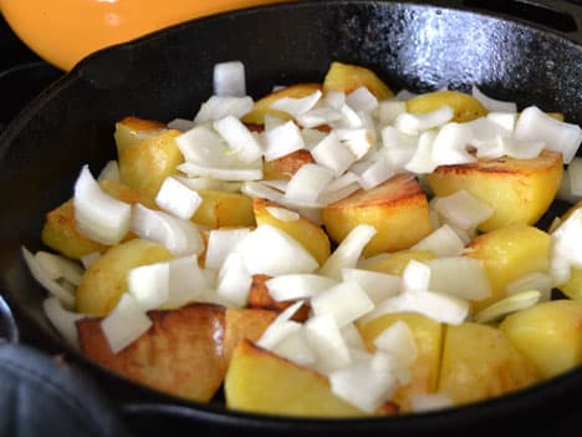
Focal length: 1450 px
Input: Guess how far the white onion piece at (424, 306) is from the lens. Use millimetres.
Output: 496 mm
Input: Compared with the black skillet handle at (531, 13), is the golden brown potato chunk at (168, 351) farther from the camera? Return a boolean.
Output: false
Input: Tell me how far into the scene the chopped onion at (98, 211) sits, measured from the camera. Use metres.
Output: 0.544 m
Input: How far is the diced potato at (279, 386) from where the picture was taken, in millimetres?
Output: 457 mm
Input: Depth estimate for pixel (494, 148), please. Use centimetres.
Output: 58.6 cm
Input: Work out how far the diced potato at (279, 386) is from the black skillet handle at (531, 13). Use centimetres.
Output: 30.1 cm
